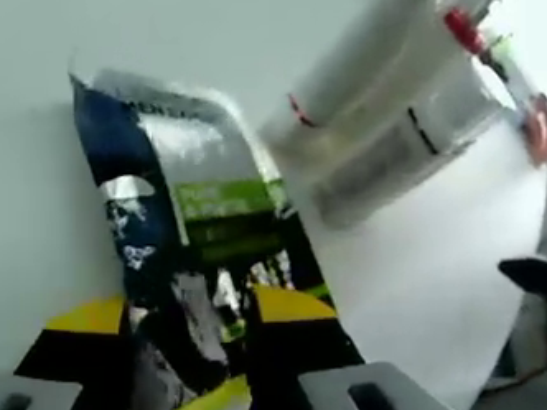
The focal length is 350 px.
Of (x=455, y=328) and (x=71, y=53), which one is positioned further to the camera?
(x=455, y=328)

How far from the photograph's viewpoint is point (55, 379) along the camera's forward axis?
6.2 centimetres

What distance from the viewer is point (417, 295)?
0.804 ft

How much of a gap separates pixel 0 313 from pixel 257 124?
0.177 meters

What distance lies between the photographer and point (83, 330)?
0.083 meters

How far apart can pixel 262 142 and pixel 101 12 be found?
0.446 ft

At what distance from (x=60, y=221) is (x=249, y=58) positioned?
184 mm

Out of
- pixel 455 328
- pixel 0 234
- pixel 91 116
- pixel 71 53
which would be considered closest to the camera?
pixel 0 234

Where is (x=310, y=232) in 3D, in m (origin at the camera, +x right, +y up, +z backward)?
(0.022, -0.017, -0.204)

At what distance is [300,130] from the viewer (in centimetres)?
19.8

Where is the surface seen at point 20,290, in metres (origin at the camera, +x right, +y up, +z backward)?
(-0.088, -0.037, -0.101)

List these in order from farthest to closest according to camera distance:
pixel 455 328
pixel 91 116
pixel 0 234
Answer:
pixel 455 328 > pixel 91 116 > pixel 0 234

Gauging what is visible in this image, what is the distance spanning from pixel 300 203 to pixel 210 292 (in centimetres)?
8.9

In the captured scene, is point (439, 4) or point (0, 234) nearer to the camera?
point (0, 234)

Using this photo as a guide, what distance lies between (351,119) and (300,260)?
0.284 feet

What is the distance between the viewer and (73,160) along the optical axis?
136 mm

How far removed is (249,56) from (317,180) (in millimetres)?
106

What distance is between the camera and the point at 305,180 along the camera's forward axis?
0.222 meters

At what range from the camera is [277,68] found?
26.1 cm

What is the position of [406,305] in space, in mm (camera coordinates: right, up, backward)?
(97, -74, -233)

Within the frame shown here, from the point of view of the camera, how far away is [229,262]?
0.154 m

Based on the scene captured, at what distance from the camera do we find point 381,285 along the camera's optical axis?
22.4 cm

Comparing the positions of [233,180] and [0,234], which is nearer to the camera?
[0,234]
